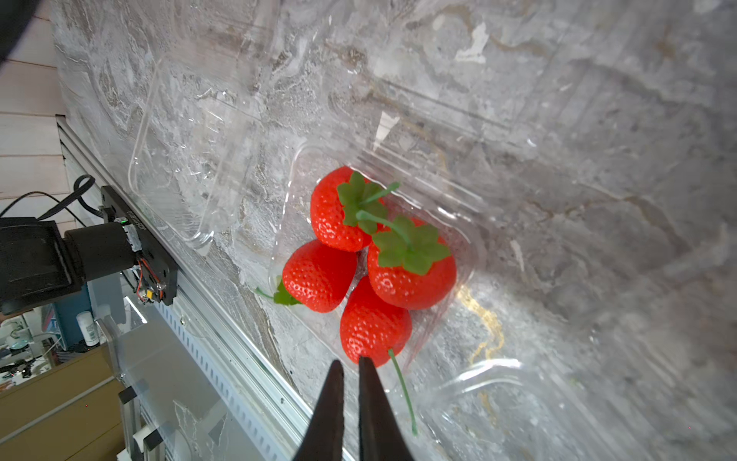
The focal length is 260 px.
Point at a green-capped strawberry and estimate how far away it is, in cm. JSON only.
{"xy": [318, 272], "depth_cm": 14.2}
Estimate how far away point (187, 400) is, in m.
0.402
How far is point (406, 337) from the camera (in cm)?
13.8
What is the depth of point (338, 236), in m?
0.120
